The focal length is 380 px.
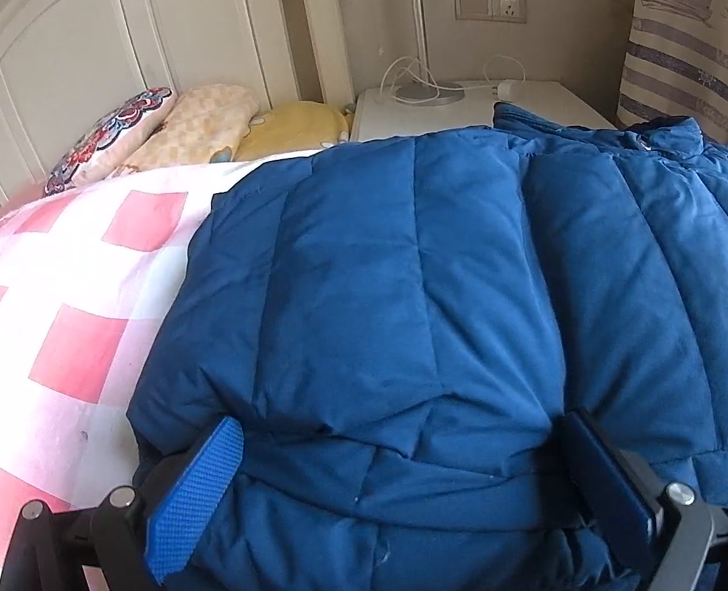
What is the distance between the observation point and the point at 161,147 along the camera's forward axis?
1.999 ft

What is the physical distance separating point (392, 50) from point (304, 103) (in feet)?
0.81

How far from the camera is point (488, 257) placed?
11.7cm

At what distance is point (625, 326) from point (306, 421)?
9.8 cm

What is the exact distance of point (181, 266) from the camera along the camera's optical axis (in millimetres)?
223

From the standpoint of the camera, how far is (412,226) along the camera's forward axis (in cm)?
12.9

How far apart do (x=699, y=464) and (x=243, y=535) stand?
0.432ft

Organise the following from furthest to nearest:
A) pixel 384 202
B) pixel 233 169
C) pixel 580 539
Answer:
pixel 233 169 → pixel 384 202 → pixel 580 539

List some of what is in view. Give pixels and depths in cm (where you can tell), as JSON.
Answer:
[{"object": "white headboard", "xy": [113, 21]}, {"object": "large blue quilted puffer jacket", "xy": [464, 287], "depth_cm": 11.0}, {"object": "white nightstand", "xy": [464, 108], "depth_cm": 68.8}]

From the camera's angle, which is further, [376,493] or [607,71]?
[607,71]

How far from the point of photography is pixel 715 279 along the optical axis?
0.10 meters

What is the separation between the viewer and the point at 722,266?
9.7 cm

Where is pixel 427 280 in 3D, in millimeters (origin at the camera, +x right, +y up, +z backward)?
(19, 5, -113)

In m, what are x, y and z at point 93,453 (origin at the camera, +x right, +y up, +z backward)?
(-0.140, -0.077, -0.145)

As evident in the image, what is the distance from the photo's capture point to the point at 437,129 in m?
0.64

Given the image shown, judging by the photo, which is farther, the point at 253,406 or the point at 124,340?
the point at 124,340

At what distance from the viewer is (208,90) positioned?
75.9 centimetres

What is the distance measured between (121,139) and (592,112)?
37.78 inches
